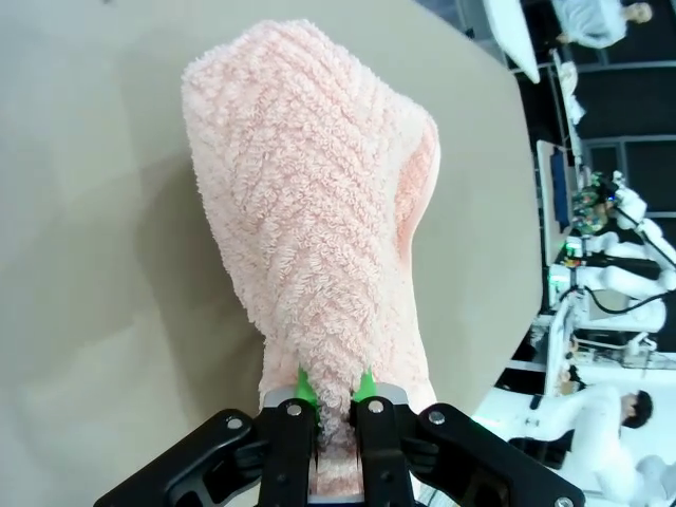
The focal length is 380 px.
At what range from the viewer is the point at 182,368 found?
0.193 metres

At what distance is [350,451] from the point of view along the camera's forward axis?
11.3cm

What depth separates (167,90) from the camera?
0.598ft

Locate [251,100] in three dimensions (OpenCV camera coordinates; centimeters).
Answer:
(-2.7, -5.0, 11.2)

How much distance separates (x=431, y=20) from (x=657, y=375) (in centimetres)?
494.1

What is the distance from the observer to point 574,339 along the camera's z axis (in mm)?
2409

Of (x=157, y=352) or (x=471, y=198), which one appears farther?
(x=471, y=198)

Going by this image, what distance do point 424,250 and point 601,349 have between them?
16.194 ft

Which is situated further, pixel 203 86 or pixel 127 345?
pixel 127 345

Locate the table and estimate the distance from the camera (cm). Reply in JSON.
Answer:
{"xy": [95, 264], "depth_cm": 15.8}

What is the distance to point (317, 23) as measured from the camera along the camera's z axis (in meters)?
0.272

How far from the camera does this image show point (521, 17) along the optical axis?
1.102 metres

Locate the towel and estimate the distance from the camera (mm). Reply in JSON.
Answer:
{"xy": [317, 244], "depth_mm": 117}

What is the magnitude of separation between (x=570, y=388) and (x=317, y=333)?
2.280m

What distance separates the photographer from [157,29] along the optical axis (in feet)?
0.565

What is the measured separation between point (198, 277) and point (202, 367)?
5.1 centimetres

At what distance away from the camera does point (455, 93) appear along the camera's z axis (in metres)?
0.482

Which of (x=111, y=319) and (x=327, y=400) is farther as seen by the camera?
(x=111, y=319)

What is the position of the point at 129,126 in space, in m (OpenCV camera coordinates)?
(-0.106, -0.068, 0.167)
